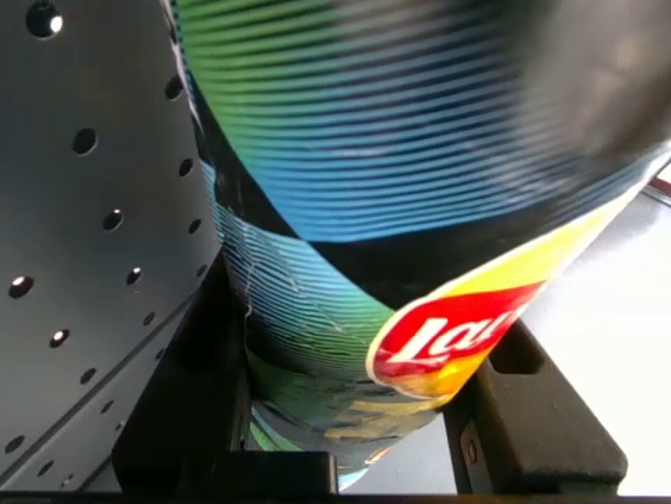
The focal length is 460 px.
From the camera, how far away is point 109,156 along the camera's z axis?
0.092 meters

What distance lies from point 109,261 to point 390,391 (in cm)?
7.7

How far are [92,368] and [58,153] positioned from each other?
0.073m

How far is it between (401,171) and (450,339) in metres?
0.029

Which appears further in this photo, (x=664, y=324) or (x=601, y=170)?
(x=664, y=324)

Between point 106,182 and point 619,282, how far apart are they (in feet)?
0.884

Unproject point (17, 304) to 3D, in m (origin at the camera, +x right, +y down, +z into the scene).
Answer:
(-0.067, 0.011, 0.091)

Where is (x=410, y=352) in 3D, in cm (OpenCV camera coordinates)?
(1.0, 1.4, 6.4)

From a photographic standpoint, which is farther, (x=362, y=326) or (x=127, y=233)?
(x=127, y=233)

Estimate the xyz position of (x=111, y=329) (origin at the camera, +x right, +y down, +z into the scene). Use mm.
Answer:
(-64, 22, 126)

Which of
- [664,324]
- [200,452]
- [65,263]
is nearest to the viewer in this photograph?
[200,452]

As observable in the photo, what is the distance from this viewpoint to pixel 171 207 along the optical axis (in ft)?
0.398

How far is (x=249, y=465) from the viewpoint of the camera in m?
0.062

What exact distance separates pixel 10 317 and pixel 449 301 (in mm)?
90

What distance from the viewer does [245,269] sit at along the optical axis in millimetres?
61

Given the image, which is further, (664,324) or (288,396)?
(664,324)

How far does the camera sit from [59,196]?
0.284 ft

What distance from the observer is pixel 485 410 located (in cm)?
7.6

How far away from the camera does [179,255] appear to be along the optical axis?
137 millimetres

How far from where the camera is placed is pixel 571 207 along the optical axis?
4.7 cm

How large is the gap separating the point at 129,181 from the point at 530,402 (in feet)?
0.301

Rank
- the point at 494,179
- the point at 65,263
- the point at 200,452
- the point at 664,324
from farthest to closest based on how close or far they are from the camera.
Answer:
1. the point at 664,324
2. the point at 65,263
3. the point at 200,452
4. the point at 494,179

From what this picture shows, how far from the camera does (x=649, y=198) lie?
0.318 meters
